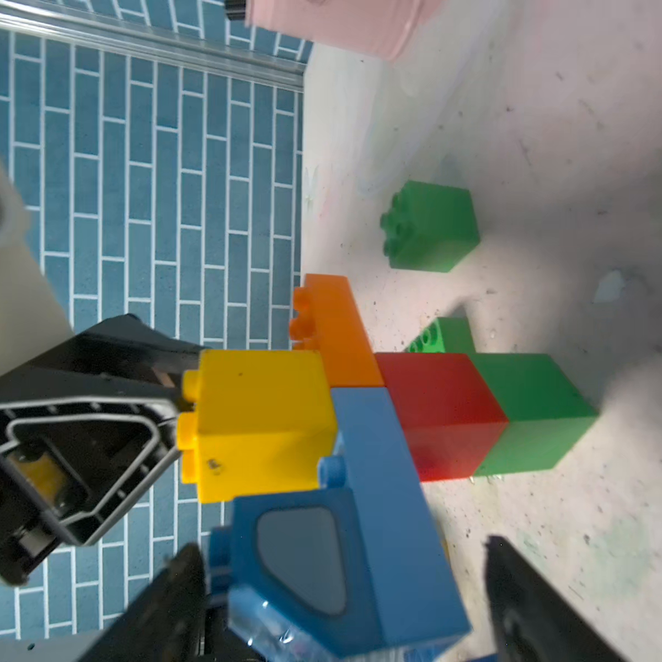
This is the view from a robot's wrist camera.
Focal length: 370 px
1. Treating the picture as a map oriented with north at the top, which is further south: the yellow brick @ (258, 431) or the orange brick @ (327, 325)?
the yellow brick
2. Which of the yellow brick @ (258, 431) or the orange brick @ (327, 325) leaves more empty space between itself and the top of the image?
the yellow brick
